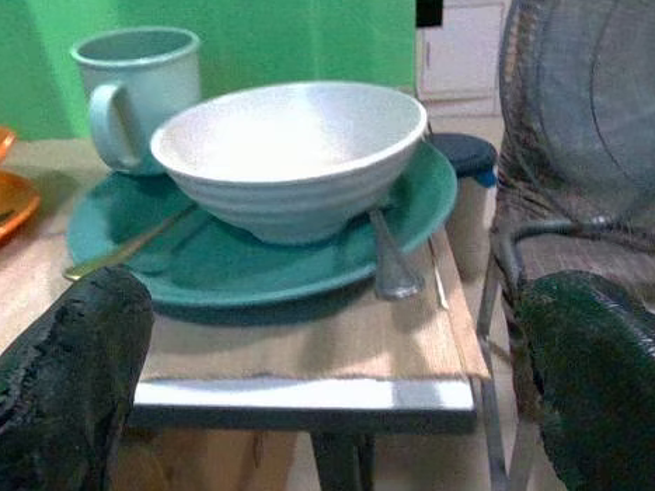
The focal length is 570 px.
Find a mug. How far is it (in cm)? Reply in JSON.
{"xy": [139, 72], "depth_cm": 32.7}
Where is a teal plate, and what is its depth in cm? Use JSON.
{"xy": [205, 263], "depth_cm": 31.4}
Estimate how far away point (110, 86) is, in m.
0.326
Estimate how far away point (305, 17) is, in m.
0.451
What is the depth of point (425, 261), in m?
0.296
